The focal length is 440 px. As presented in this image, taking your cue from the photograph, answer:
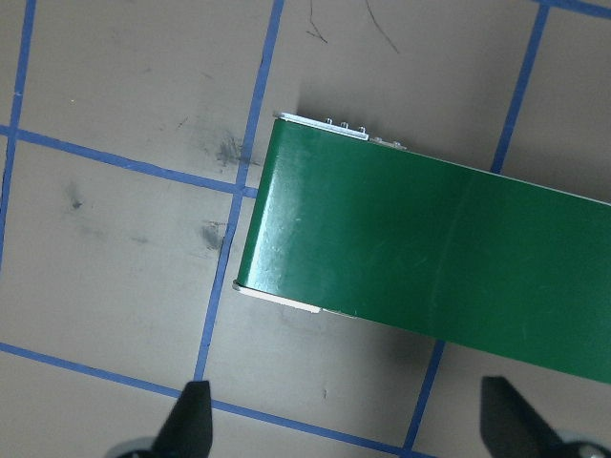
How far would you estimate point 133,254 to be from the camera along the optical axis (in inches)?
18.42

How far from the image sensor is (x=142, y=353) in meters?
0.484

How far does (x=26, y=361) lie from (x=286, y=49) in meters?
0.444

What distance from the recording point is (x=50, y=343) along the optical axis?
489mm

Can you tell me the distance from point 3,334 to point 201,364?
227 millimetres

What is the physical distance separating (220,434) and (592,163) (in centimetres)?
48.0

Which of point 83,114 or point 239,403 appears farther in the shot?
point 239,403

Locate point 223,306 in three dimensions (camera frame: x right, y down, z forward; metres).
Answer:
(-0.093, 0.086, 0.470)

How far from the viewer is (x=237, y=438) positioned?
49.2 cm

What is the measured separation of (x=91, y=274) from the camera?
1.555 ft

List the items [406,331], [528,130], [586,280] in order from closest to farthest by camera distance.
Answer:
[586,280], [528,130], [406,331]

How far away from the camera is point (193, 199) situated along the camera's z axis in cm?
45.5

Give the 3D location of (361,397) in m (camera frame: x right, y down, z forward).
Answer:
(0.054, 0.185, 0.476)

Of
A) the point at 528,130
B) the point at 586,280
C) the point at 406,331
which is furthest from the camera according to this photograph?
the point at 406,331

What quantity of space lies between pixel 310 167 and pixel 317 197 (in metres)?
0.026

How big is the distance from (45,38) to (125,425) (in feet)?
1.382

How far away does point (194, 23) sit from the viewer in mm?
429

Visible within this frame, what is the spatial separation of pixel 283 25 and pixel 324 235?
20.9 cm

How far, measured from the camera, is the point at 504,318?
0.380 m

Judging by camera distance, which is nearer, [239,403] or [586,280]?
[586,280]

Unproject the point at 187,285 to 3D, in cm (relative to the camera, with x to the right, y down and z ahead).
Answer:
(-13.1, 6.3, 46.9)

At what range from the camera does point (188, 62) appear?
43.5 cm

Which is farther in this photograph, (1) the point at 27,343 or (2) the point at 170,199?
(1) the point at 27,343
